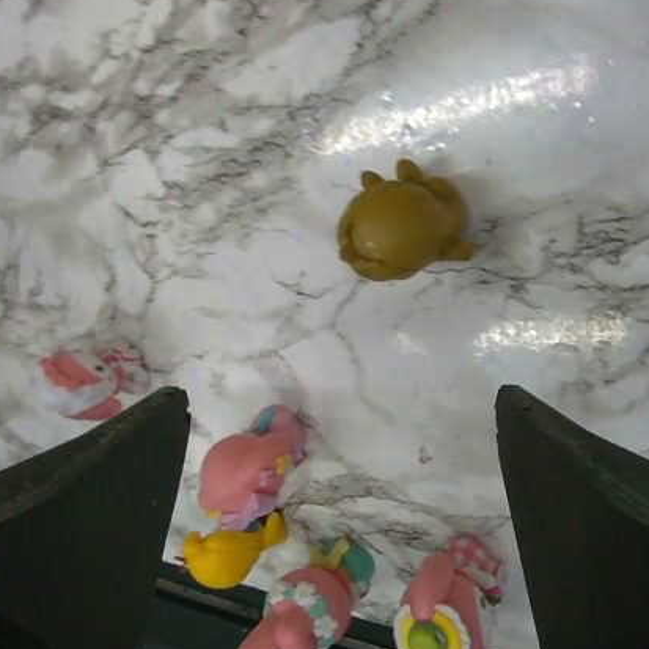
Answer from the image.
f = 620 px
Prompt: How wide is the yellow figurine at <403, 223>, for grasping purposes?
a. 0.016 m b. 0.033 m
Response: b

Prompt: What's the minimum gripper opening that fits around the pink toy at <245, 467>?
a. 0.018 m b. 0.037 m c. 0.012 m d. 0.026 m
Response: b

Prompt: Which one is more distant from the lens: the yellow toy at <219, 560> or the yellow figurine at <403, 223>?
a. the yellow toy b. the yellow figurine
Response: a

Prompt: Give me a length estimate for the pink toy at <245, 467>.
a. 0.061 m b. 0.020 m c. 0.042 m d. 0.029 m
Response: a

